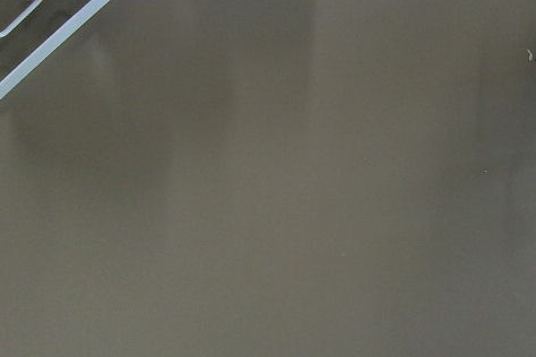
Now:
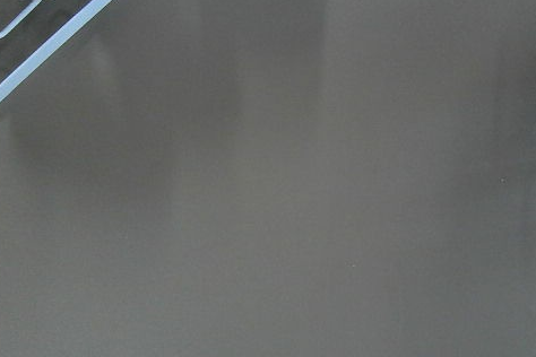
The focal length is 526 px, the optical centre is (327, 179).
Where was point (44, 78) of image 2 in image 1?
[44, 75]
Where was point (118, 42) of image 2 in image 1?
[115, 40]
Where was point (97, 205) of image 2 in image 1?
[95, 197]
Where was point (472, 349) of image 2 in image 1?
[458, 335]
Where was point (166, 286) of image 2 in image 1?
[162, 275]
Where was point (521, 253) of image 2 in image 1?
[505, 241]
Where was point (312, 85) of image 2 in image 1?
[302, 81]
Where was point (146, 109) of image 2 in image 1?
[142, 104]
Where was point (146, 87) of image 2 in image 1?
[142, 84]
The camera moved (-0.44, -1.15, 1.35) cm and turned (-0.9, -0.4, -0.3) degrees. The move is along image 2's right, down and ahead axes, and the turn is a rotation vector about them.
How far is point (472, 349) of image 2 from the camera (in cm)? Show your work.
Same point in image 1: (458, 335)
Lens distortion: small
Corrected for the turn = (458, 335) rotated by (0.9, 0.4, 0.3) degrees = (461, 327)
Shift in y = 327 − 349 = -22 px
Pixels from centre = 327 − 179 = 148 px
Depth = (focal length × move down − pixels from centre × move ahead) / shift = (526 × (-1.15) − 148 × 1.35) / (-22) = (-604.9 − 199.8) / (-22) = -804.7 / (-22) = 36.6 cm
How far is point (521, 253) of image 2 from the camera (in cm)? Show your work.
Same point in image 1: (505, 241)
Lens distortion: small
Corrected for the turn = (505, 241) rotated by (0.9, 0.4, 0.3) degrees = (508, 234)
Shift in y = 234 − 253 = -19 px
Pixels from centre = 234 − 179 = 55 px
Depth = (focal length × move down − pixels from centre × move ahead) / shift = (526 × (-1.15) − 55 × 1.35) / (-19) = (-604.9 − 74.25) / (-19) = -679.15 / (-19) = 35.7 cm
